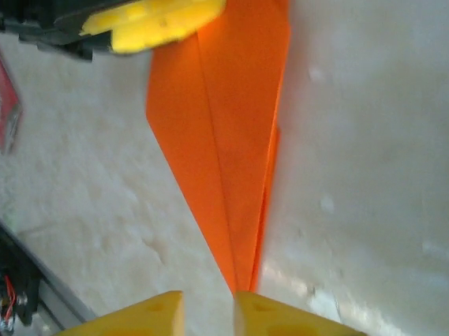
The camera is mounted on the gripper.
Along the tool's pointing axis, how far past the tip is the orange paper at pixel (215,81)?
106 mm
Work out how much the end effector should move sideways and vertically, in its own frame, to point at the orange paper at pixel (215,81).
4 mm to the right and 52 mm up
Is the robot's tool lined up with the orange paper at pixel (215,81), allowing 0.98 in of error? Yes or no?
no
